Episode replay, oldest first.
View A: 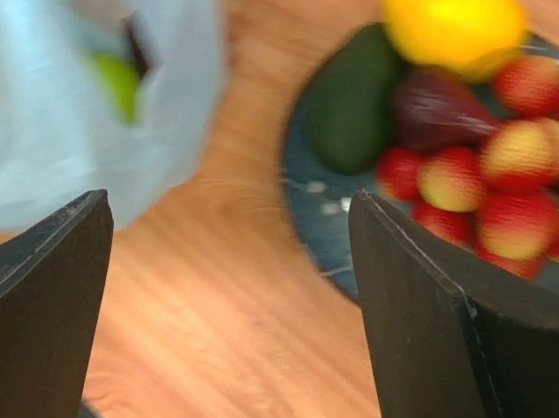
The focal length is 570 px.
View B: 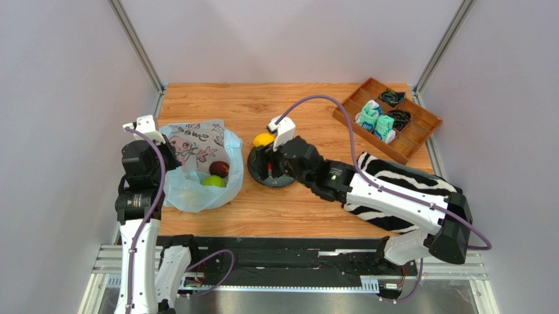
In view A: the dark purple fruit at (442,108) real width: 5 centimeters
